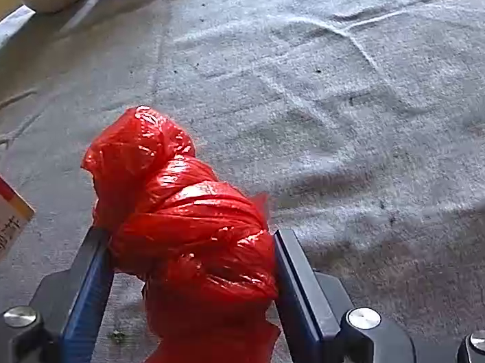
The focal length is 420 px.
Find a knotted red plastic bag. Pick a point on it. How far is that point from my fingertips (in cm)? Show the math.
Where the fingertips would meet: at (189, 241), depth ≈ 12.9 cm
Knotted red plastic bag: at (185, 233), depth ≈ 10.6 cm
Forward = object depth - fingertip depth = 10.6 - 12.9 = -2.3 cm
Right of the fingertips ≈ -0.1 cm
Down from the fingertips ≈ -0.9 cm
Straight-line distance = √(forward² + right² + down²) = √((-2.3)² + (-0.1)² + (-0.9)²) = 2.5 cm
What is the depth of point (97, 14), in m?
0.508
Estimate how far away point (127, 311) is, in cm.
19.4
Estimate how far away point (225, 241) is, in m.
0.106
